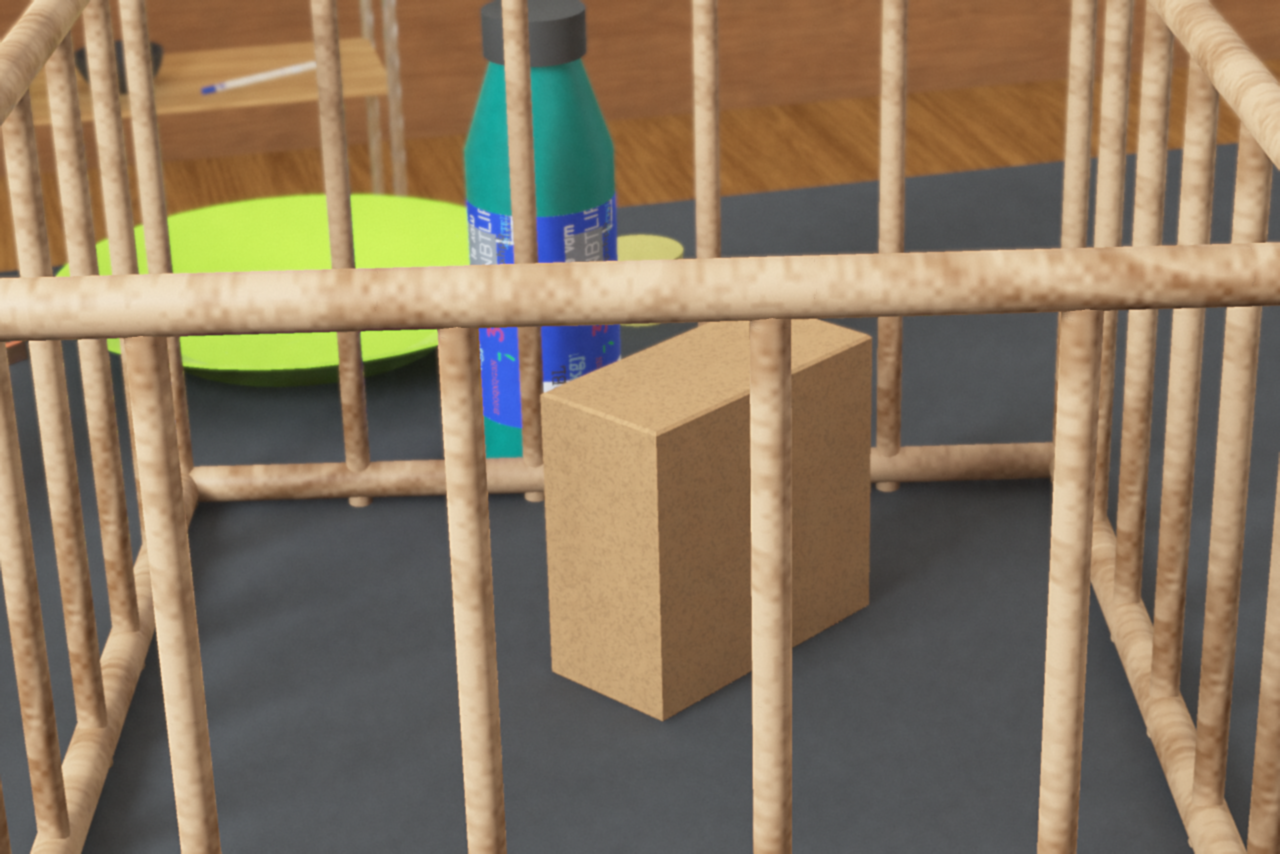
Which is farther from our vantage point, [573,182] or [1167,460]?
[573,182]

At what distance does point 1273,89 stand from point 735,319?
0.466 ft

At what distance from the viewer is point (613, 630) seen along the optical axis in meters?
0.638

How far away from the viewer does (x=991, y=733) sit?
2.060ft

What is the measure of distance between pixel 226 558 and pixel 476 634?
29.4cm

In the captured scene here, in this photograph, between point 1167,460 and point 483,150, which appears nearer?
point 1167,460

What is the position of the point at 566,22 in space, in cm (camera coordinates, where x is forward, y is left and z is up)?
(72.6, 2.1, 11.3)

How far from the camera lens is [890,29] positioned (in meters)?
0.700

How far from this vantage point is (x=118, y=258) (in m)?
0.671

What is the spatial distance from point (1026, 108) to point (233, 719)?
3747mm

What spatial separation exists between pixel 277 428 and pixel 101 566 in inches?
3.96

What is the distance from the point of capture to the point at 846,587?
679mm

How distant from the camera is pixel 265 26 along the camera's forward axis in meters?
4.070

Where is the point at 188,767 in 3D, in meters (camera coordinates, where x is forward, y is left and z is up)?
(0.454, 0.079, -0.060)

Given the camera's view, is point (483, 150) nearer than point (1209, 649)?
No

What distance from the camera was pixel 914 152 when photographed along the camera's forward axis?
406.7 cm

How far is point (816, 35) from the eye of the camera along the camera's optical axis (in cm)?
428.6
